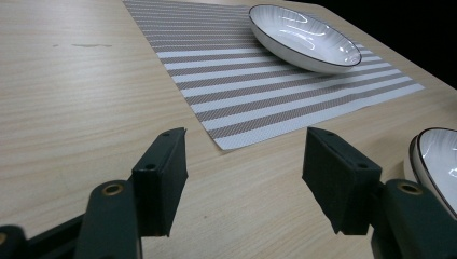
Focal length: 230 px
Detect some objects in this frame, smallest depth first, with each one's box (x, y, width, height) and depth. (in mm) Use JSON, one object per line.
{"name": "white bowl", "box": [404, 127, 53, 92], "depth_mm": 234}
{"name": "striped placemat", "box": [124, 0, 300, 150], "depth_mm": 255}
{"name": "white bowl", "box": [249, 4, 113, 69], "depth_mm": 405}

